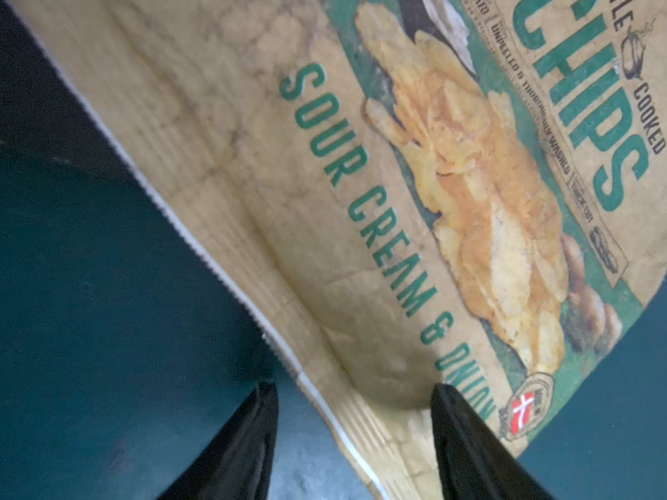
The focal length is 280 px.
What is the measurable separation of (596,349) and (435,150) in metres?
0.114

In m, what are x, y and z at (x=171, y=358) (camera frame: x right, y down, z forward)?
(-0.056, 0.035, 0.104)

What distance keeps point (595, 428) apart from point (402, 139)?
0.571ft

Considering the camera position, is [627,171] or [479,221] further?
[627,171]

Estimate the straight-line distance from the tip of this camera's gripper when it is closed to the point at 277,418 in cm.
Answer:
2.8

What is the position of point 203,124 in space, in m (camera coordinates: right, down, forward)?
(-0.034, -0.032, 0.078)

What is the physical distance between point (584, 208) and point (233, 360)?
0.151 metres

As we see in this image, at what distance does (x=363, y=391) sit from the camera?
3.67 inches

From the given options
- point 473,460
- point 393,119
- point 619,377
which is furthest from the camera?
point 619,377

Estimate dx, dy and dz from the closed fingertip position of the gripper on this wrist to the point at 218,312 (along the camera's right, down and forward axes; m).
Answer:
(-0.049, -0.027, 0.010)

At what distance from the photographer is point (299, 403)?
0.366 feet

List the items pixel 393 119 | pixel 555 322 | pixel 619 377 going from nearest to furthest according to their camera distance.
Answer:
pixel 393 119, pixel 555 322, pixel 619 377

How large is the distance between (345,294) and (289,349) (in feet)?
0.074

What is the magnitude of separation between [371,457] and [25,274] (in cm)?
12.4

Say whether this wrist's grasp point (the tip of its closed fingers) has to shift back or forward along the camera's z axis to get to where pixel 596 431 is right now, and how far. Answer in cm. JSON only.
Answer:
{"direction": "forward", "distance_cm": 4.1}

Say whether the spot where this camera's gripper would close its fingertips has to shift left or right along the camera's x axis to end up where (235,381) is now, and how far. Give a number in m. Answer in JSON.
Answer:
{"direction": "left", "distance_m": 0.044}

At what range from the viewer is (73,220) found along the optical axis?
9.8 cm

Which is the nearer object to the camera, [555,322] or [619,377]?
[555,322]

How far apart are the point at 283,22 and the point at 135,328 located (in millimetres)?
102

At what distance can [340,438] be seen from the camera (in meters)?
0.094

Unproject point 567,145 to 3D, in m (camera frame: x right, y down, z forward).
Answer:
(0.094, -0.039, 0.104)

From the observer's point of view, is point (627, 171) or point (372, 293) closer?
point (372, 293)

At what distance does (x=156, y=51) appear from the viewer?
0.075 metres

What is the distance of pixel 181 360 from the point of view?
10.4 centimetres

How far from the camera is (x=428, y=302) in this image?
0.288 feet

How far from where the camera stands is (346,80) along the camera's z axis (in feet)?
0.267

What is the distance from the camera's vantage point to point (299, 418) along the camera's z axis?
111 mm
